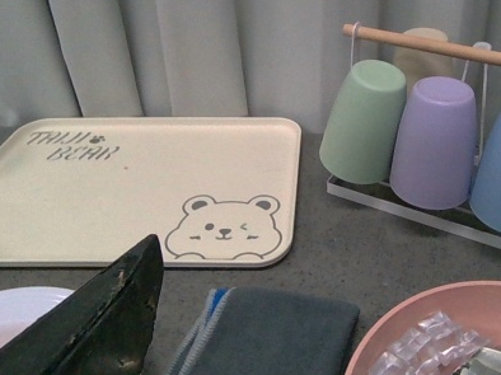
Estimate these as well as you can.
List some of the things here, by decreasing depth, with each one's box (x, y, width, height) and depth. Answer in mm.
1. green plastic cup: [319, 60, 87, 124], 482 mm
2. purple plastic cup: [390, 76, 87, 134], 450 mm
3. clear plastic ice cube: [417, 311, 45, 30], 326 mm
4. clear plastic ice cube: [436, 331, 54, 35], 322 mm
5. clear plastic ice cube: [389, 328, 45, 36], 316 mm

